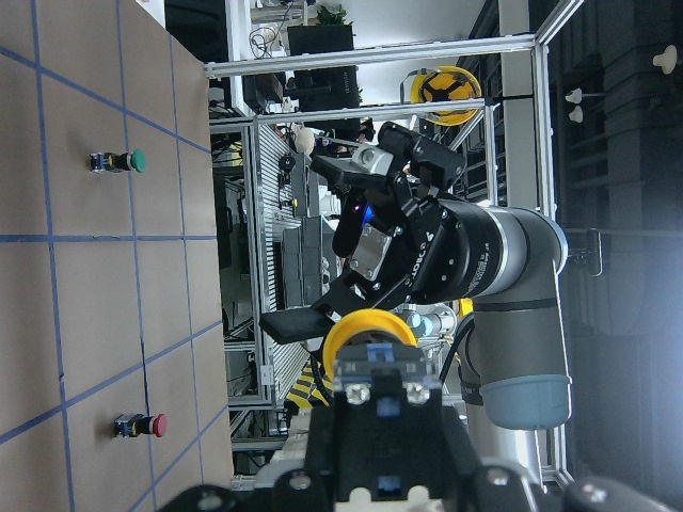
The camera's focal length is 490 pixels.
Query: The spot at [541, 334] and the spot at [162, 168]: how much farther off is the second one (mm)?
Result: 663
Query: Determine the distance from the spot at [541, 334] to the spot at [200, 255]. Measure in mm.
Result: 1014
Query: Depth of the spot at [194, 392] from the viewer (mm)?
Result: 1192
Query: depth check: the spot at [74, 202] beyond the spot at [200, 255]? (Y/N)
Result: N
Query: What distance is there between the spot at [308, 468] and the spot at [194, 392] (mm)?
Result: 1163
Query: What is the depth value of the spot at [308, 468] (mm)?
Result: 118
